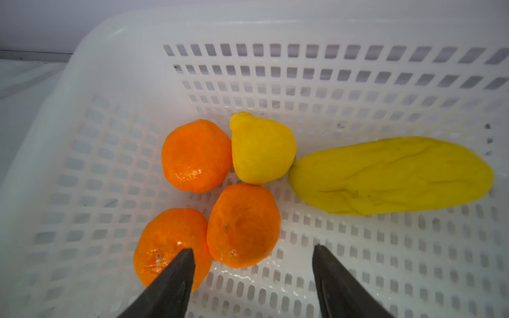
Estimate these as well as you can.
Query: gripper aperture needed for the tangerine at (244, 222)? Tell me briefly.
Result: 53 mm wide.
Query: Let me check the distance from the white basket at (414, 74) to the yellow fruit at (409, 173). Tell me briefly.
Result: Estimated: 54 mm.
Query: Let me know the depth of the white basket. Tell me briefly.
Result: Looks like 99 mm.
